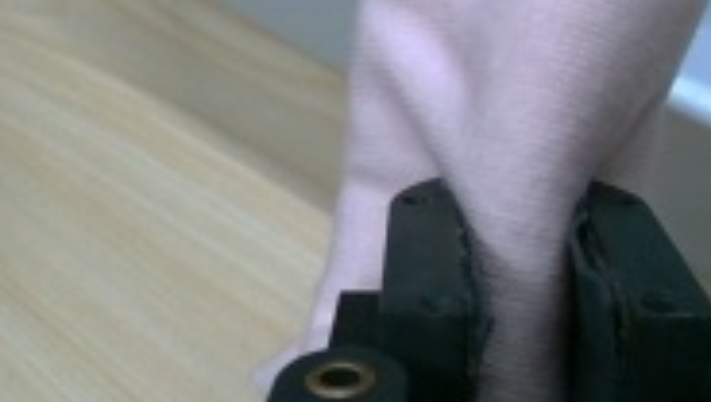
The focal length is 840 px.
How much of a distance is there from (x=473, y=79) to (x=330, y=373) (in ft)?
0.123

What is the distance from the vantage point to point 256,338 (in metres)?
0.238

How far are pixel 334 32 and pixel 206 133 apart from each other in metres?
0.065

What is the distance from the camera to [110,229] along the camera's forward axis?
27.4 centimetres

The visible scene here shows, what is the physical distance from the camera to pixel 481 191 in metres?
0.088

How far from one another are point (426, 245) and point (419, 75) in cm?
2.3

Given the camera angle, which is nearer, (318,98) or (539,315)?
(539,315)

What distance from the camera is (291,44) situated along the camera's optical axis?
0.290m

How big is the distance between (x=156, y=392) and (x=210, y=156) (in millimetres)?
77

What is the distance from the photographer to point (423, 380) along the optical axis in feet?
0.242

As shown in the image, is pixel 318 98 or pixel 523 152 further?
pixel 318 98

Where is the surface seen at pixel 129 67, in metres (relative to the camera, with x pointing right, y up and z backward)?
(-0.080, 0.048, -0.309)

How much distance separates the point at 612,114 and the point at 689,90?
167mm

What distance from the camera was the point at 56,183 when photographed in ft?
0.956

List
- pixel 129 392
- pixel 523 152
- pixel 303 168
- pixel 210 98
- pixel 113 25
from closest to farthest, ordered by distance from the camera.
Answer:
pixel 523 152 < pixel 129 392 < pixel 303 168 < pixel 210 98 < pixel 113 25

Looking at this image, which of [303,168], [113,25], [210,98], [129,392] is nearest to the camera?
[129,392]

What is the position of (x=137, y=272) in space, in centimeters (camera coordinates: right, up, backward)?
(-6.5, -2.2, -26.3)

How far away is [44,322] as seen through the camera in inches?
10.38

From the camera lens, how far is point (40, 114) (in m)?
0.311

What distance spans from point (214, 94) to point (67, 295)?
8.0 cm

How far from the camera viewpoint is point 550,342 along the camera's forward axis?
8.7 centimetres

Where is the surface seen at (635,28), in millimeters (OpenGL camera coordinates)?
(28, 17, -80)
